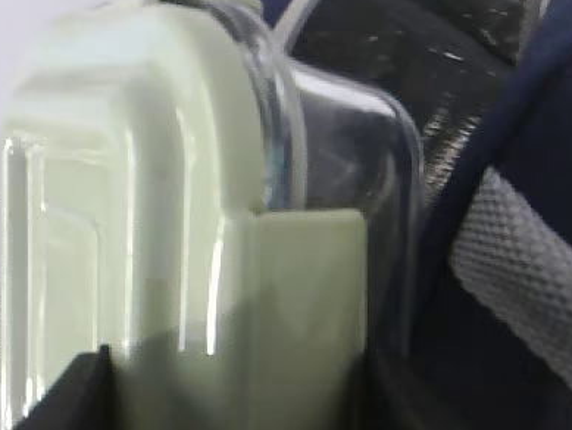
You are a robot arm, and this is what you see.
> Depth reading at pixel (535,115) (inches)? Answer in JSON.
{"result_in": 5.0}
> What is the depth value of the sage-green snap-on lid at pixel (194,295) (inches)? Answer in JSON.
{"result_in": 3.8}
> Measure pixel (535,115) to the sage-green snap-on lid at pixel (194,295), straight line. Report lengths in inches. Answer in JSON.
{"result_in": 2.7}
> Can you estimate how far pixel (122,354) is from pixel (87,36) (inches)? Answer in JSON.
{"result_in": 2.1}
